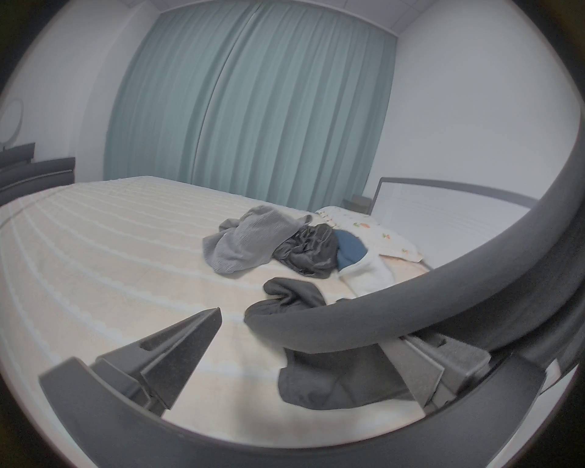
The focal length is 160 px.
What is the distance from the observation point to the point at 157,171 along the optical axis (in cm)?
129.0

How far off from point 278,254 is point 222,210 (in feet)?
1.38

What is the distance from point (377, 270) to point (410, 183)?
86.8cm

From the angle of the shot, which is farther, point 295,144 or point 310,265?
point 295,144

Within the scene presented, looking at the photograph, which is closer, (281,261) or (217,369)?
(217,369)

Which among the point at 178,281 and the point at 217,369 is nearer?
the point at 217,369

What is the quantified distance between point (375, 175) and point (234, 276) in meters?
1.52

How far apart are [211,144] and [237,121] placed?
323mm

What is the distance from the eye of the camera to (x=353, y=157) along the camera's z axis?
1.41m

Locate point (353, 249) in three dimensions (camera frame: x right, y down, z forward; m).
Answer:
(0.145, 0.038, 0.362)

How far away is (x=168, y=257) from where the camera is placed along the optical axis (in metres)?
0.26

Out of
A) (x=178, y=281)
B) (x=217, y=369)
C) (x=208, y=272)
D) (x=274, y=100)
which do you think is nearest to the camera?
(x=217, y=369)

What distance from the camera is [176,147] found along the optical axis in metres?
1.23

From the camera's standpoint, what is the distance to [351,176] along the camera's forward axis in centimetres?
150.4

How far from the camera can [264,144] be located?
1.30 metres

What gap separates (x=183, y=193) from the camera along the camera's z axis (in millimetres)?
773

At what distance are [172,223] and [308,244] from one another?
0.40m

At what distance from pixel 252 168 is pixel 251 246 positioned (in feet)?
4.12

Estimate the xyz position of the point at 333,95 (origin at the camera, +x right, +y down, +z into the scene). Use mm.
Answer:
(392, -1313, 1168)

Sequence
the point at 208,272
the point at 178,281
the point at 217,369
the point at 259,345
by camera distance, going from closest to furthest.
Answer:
the point at 217,369 → the point at 259,345 → the point at 178,281 → the point at 208,272

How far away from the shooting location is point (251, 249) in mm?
312

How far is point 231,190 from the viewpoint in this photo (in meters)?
1.41

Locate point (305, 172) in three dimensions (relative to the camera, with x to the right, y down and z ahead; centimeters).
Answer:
(11.9, -56.6, 141.1)
